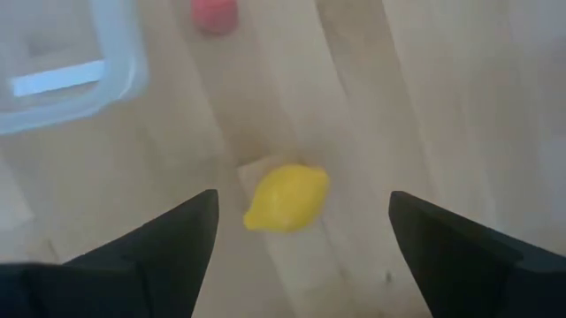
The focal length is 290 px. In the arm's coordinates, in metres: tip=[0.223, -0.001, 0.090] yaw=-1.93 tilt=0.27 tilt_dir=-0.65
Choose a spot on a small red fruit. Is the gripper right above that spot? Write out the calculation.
Small red fruit: at (214, 15)
Where the gripper would land: (290, 175)
Offset right in the picture ≈ -0.047 m
Offset up in the picture ≈ 0.103 m
Picture right, in the arm's axes = (cos(yaw), sin(yaw)) = (cos(-1.93), sin(-1.93)) = (-0.352, -0.936)
Picture up, in the arm's axes = (-sin(yaw), cos(yaw)) = (0.936, -0.352)
Move = offset right × picture right + offset up × picture up = -0.047 × (-0.352, -0.936) + 0.103 × (0.936, -0.352) = (0.113, 0.008) m
New position = tip + move = (0.223, -0.001) + (0.113, 0.008) = (0.336, 0.007) m
Distance to move = √(0.113² + 0.008²) = 0.113 m
Lined up (within 0.02 m)? 0.113 ≥ 0.02, so no
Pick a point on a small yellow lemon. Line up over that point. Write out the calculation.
Small yellow lemon: at (287, 196)
Where the gripper would land: (290, 175)
Offset right in the picture ≈ -0.002 m
Offset up in the picture ≈ -0.011 m
Picture right, in the arm's axes = (cos(yaw), sin(yaw)) = (cos(-1.93), sin(-1.93)) = (-0.352, -0.936)
Picture up, in the arm's axes = (-sin(yaw), cos(yaw)) = (0.936, -0.352)
Move = offset right × picture right + offset up × picture up = -0.002 × (-0.352, -0.936) + (-0.011) × (0.936, -0.352) = (-0.010, 0.006) m
New position = tip + move = (0.223, -0.001) + (-0.010, 0.006) = (0.213, 0.005) m
Distance to move = √((-0.010)² + 0.006²) = 0.012 m
Lined up to begin with (within 0.02 m)? 0.012 < 0.02, so yes
